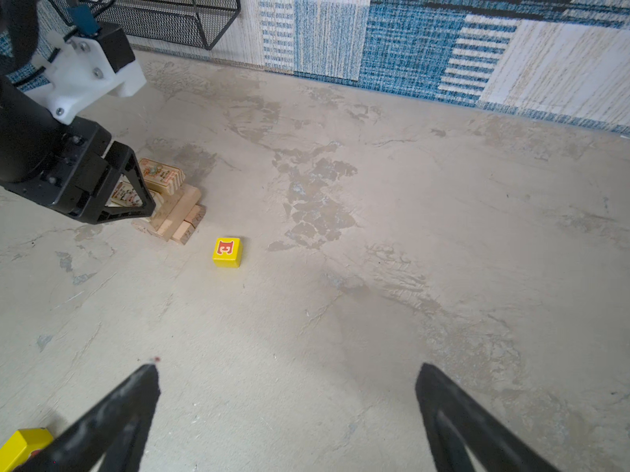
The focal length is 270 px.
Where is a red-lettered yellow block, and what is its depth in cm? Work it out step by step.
Position in the image: (228, 249)
Edge pixels: (226, 266), (228, 238)
Size in pixels = √((228 − 226)² + (266 − 238)²) = 28 px
Physical size ≈ 3.2 cm
Depth = focal length × physical size / size in pixels = 270 × 3.2 / 28 = 30.9 cm
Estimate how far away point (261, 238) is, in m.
0.341
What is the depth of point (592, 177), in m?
0.355
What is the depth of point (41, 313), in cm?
31.1
